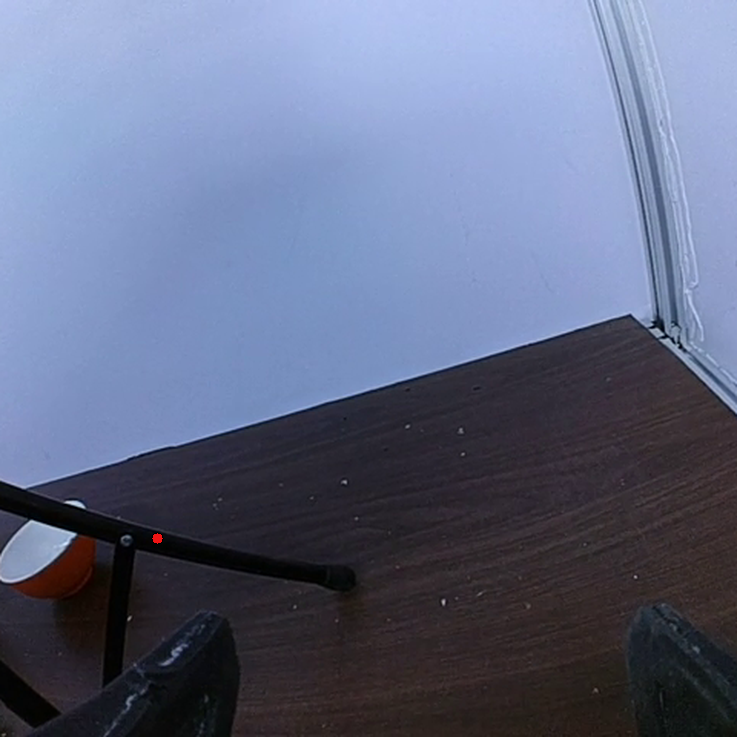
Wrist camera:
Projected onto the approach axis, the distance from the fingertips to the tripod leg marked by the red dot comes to one hundred eighteen millimetres.
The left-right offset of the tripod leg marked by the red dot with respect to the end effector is one hundred thirty-nine millimetres left.
